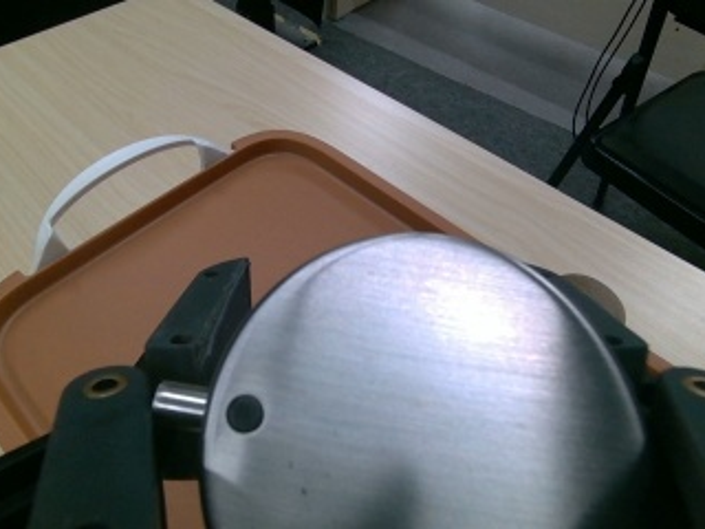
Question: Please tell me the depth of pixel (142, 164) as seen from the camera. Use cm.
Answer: About 36.5 cm.

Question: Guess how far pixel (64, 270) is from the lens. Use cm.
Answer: About 19.2 cm.

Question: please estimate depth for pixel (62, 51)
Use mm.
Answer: About 450 mm.

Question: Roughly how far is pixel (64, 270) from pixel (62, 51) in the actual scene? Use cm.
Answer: About 37.1 cm.

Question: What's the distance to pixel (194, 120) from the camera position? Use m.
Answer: About 0.403 m.

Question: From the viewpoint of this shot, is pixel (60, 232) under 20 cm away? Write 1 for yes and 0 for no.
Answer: 0

